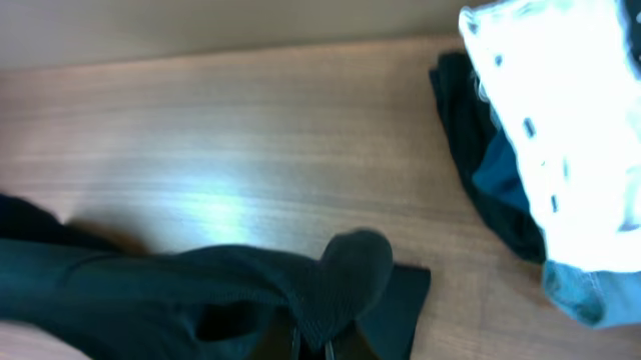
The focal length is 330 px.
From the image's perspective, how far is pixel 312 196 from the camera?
40.3cm

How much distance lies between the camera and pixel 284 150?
0.432 metres

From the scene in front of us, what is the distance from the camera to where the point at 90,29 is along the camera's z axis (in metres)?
0.498

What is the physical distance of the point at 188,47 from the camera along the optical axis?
1.692 feet

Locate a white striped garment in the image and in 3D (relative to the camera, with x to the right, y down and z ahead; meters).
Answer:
(546, 110), at (0.164, -0.049, 0.230)

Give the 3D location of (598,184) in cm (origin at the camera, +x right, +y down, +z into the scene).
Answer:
(18.4, 0.4, 21.0)

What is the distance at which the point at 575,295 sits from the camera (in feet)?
0.851

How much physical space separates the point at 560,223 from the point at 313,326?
231 mm

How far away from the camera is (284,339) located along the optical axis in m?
0.061

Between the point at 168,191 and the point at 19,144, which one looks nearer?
the point at 168,191

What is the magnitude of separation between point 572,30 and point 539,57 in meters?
0.027

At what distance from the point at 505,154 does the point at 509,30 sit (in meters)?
0.100

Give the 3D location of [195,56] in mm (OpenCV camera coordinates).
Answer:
(-200, -202, 531)

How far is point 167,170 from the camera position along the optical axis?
482 mm

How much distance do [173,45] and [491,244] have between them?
20.86 inches

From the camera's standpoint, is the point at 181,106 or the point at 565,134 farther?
the point at 181,106

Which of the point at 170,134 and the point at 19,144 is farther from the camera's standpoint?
the point at 19,144

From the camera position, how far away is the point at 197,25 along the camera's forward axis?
1.501ft
